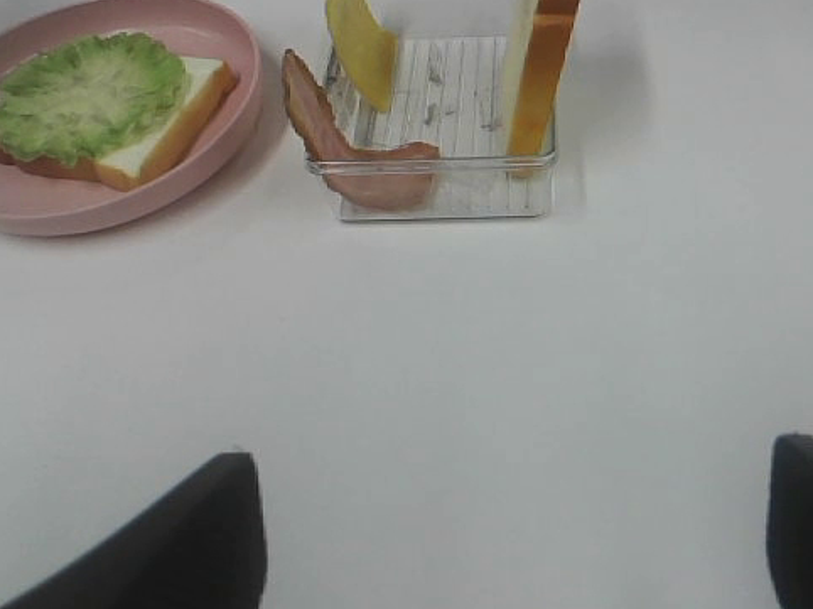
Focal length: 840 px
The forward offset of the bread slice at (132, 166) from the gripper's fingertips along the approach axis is 14.8 inches.
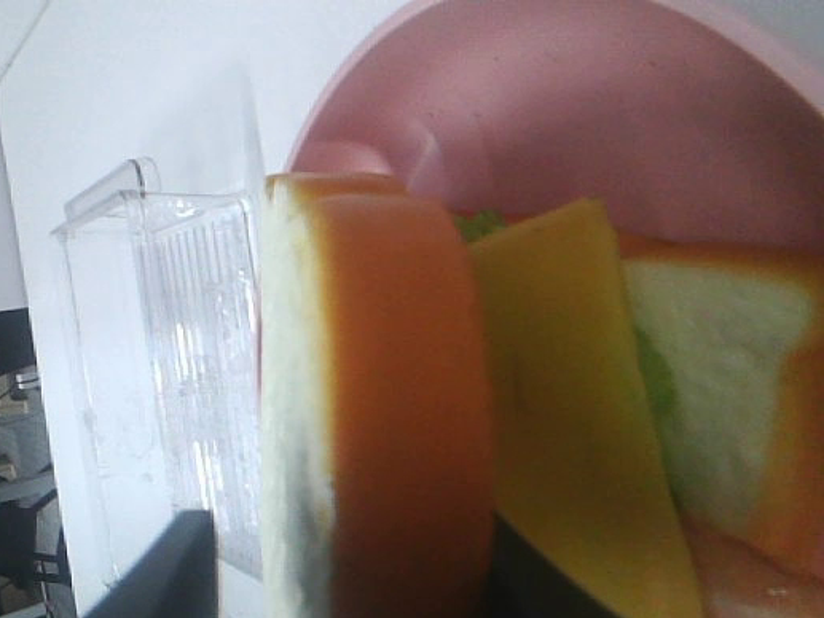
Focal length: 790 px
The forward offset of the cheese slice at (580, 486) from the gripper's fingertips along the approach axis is 0.9 inches.
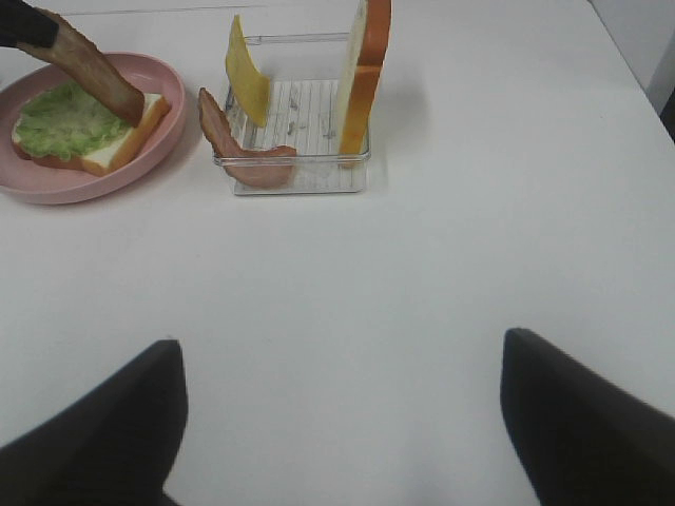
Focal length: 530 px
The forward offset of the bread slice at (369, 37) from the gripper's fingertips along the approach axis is 13.1 inches.
